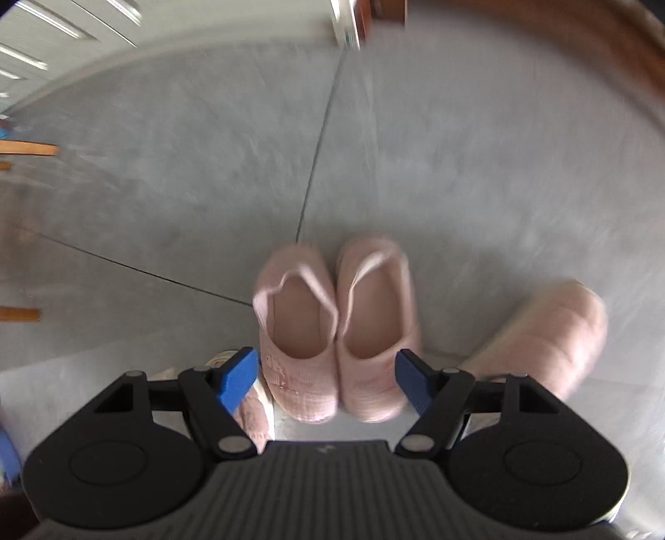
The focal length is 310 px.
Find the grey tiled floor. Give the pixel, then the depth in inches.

x=478, y=166, 14.5 in

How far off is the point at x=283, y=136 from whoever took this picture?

approx. 16.2 in

